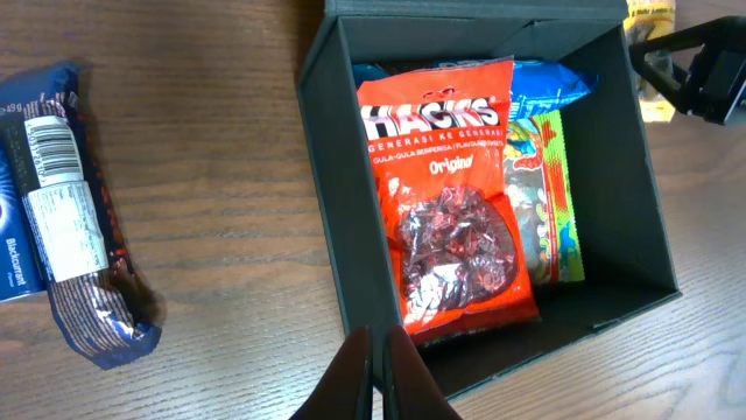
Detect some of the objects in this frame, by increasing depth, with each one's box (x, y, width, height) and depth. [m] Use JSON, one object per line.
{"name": "colorful snack packet", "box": [0, 148, 44, 154], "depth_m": 0.162}
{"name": "colorful snack packet", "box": [0, 63, 161, 306], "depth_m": 0.166}
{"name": "red candy bag", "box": [358, 61, 181, 283], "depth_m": 0.204}
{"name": "blue candy bag", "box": [353, 60, 244, 60], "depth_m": 0.245}
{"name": "colorful snack packet", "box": [505, 111, 79, 175], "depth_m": 0.265}
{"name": "black box", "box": [298, 0, 383, 396], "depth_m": 0.265}

